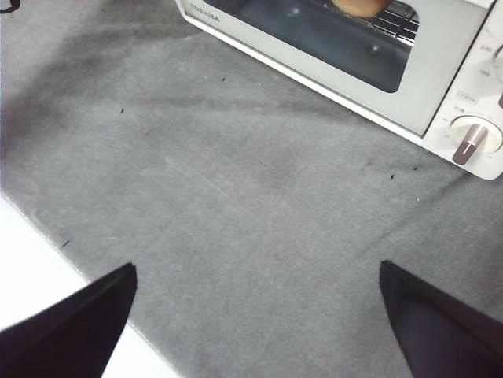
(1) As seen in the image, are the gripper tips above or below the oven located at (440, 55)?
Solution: In the image, the gripper tips are below the oven located at (440, 55).
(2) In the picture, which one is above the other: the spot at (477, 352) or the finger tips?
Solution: The finger tips appear above the spot at (477, 352) in the picture.
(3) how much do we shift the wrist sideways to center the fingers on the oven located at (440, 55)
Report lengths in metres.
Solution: About 0.115 m to the right.
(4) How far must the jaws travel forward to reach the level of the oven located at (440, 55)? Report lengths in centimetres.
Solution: Close to 13.7 cm.
